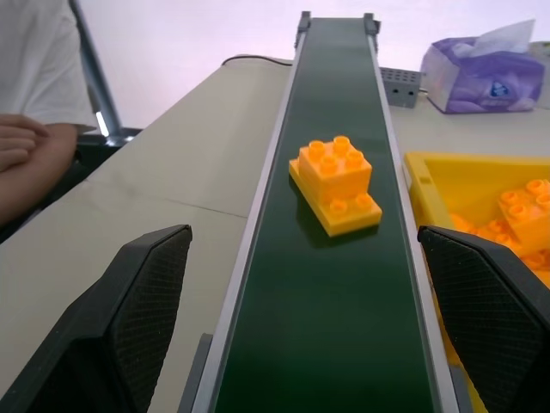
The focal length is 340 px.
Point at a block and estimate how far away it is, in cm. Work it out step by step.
Location: (335, 181)
Edge pixels: (313, 141), (365, 227)
Size in the image = sqrt((365 - 313)^2 + (227 - 141)^2) = 100 px
Real size: about 5.8 cm
Distance from the camera = focal length * real size / size in the image = 340 * 5.8 / 100 = 19.7 cm
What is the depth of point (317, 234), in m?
0.182
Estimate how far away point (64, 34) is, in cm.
63.1
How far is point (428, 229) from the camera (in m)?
0.101
